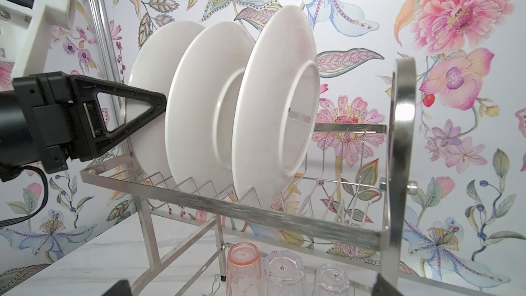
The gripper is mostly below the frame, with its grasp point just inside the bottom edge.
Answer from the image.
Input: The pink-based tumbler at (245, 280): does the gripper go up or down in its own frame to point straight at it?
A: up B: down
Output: B
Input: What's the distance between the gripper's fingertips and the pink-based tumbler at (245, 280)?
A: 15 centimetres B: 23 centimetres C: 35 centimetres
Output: C
